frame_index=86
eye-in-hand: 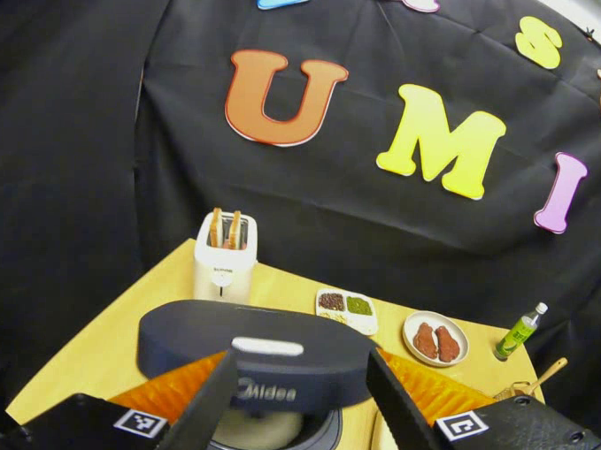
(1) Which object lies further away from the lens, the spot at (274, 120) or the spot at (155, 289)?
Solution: The spot at (274, 120).
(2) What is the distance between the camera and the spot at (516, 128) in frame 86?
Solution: 57.8 centimeters.
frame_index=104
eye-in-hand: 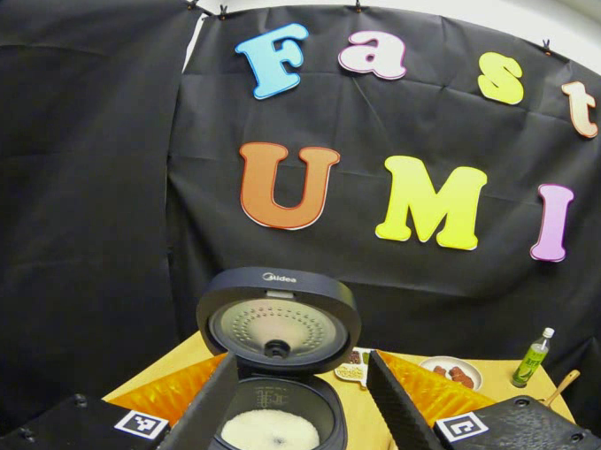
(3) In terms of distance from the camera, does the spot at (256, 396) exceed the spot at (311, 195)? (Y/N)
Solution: N.
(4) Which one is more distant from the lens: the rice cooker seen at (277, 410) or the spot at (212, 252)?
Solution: The spot at (212, 252).
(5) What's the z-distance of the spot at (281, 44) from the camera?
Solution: 81.9 centimeters.
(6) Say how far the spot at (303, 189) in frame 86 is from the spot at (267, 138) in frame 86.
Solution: 18.9 centimeters.
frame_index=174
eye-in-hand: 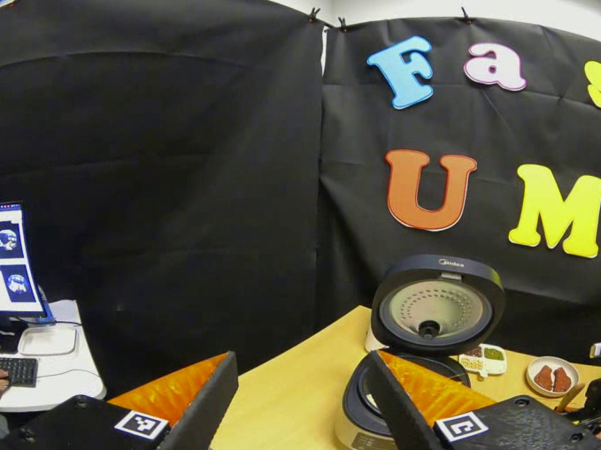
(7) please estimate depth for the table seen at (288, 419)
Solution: 43.6 centimeters.
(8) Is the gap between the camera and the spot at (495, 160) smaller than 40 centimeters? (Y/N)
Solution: N.
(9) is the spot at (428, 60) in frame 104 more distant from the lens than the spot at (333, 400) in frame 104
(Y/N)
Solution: Y.
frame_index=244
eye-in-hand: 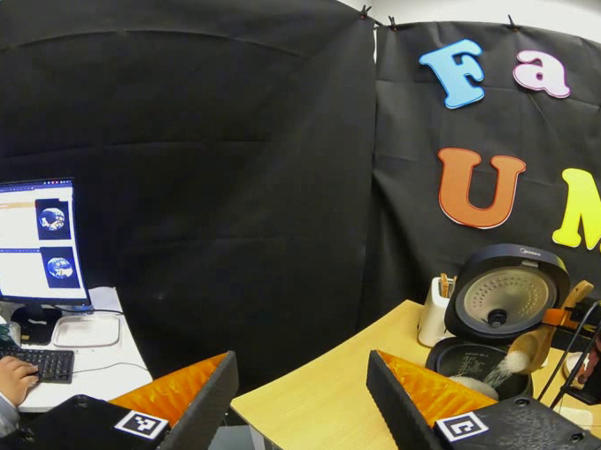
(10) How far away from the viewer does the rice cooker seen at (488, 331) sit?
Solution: 41.8 centimeters.
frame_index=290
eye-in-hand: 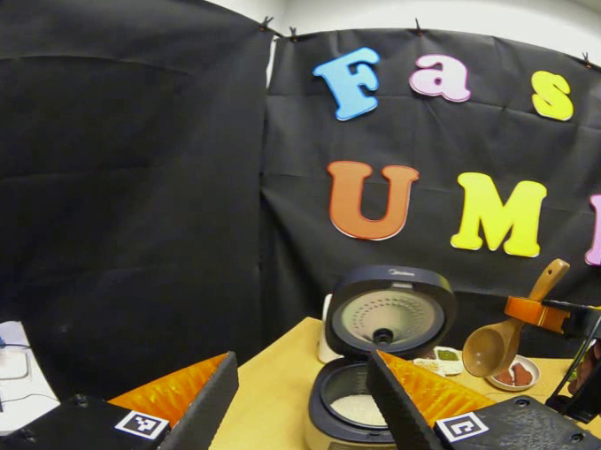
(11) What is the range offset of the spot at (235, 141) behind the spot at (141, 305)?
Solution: 21.5 centimeters.
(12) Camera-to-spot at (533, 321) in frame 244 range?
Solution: 35.6 centimeters.
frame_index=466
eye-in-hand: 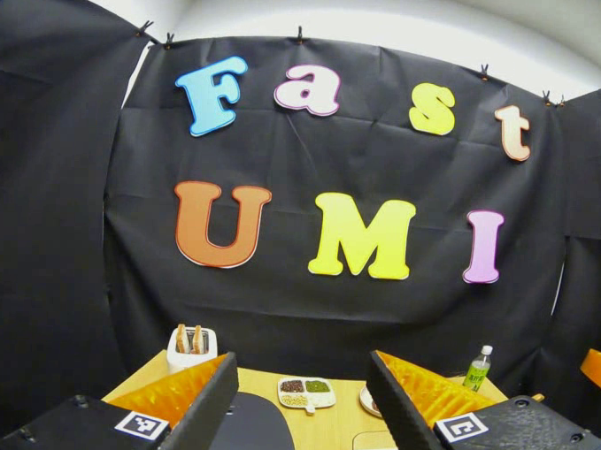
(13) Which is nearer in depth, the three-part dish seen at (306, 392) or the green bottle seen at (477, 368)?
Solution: The green bottle.
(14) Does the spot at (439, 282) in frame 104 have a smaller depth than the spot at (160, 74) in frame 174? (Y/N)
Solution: N.
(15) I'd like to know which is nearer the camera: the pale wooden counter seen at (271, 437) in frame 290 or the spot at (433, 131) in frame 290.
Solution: The pale wooden counter seen at (271, 437) in frame 290.
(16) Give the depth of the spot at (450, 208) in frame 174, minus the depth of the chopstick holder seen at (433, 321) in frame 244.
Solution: 20.9 centimeters.
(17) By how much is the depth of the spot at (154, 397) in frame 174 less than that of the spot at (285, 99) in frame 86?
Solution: 60.3 centimeters.
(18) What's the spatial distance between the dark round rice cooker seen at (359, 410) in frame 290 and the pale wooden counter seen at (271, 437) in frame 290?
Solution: 18.6 centimeters.
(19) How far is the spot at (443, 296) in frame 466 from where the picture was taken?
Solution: 81.8 centimeters.
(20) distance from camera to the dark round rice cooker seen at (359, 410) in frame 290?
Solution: 41.0 centimeters.
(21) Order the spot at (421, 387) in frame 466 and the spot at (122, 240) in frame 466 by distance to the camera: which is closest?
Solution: The spot at (421, 387) in frame 466.
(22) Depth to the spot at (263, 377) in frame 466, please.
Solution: 69.3 centimeters.
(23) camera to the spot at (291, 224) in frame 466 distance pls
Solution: 86.3 centimeters.
